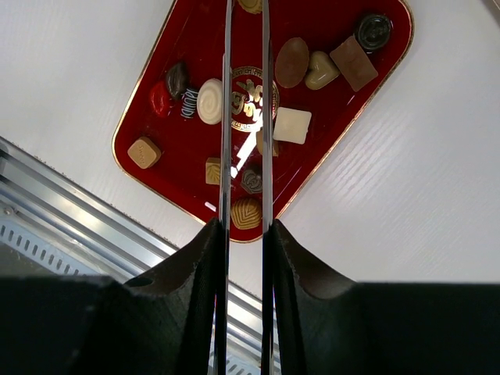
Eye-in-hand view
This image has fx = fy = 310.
If the brown square seen at (349,58) were knocked straight sideways toward the farther of the photo's left and right edges, which edge would it head for, right or left? -> Left.
If the image is revealed gradually from the bottom up, which of the cream square seen at (292,121) or the brown square seen at (349,58) appears first? -> The cream square.
